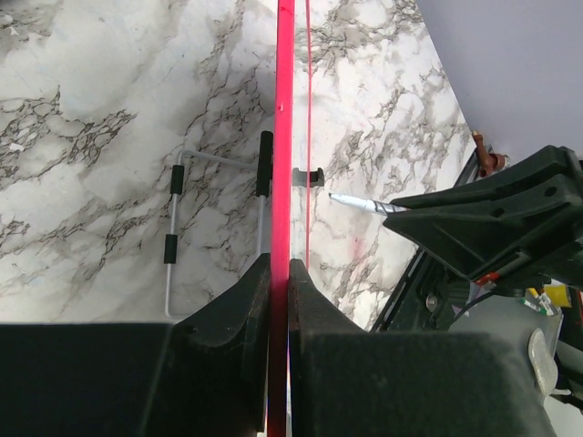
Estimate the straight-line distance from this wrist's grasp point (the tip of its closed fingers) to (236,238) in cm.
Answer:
22.0

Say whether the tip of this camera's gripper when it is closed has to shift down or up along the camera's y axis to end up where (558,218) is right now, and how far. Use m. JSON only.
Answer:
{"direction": "up", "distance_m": 0.021}

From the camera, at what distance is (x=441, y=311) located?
1.934 ft

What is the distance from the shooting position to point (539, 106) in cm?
64.8

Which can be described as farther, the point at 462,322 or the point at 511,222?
the point at 462,322

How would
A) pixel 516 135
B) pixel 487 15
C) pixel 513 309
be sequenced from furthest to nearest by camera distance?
pixel 513 309 > pixel 516 135 > pixel 487 15

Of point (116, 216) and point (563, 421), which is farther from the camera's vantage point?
point (563, 421)

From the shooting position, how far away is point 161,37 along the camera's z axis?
0.329 m

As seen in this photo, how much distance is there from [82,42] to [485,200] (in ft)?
1.117

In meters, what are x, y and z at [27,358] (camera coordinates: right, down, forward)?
(-0.025, 0.013, 0.033)

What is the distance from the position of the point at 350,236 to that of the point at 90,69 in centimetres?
33.5

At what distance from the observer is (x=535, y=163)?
0.244 meters

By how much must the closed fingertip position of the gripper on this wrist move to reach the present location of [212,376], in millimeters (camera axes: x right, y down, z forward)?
(-4, 0, -105)

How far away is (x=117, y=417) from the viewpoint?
0.097 ft

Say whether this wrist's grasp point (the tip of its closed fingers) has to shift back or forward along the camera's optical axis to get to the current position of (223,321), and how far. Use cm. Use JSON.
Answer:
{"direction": "back", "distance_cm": 6.9}

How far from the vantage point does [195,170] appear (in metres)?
0.341

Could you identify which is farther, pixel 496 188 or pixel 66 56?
pixel 66 56

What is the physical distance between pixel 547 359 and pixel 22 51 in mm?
1086

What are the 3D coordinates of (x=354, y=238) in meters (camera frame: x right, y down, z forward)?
(0.081, 0.022, 0.478)

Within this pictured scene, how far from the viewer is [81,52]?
286 millimetres

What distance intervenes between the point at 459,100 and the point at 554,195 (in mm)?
578

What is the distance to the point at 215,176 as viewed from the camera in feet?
1.162

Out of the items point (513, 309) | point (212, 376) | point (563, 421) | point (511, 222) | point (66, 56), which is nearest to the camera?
point (212, 376)

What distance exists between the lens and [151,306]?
307mm

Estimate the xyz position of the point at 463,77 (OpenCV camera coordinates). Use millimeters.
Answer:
(329, -282, 688)

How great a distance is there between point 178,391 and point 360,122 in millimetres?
506

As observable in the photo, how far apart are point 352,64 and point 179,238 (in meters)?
0.349
